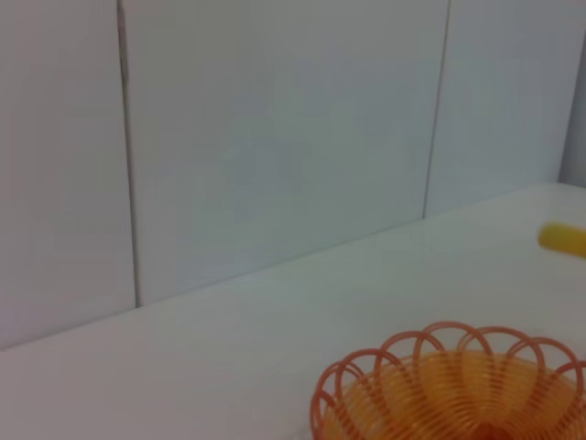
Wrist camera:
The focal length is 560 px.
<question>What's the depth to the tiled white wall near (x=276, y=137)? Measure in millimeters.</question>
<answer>It's 500 mm away.</answer>
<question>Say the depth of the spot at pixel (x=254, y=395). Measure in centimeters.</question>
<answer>Approximately 35.8 cm.</answer>
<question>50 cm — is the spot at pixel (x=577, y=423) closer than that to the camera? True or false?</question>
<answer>true</answer>
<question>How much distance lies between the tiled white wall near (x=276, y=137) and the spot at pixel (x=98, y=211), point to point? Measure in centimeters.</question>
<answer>About 17.1 cm apart.</answer>
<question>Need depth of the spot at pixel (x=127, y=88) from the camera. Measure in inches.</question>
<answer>I'd say 15.6 in.</answer>
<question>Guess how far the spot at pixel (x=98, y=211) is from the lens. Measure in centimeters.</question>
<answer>I'd estimate 41.0 cm.</answer>
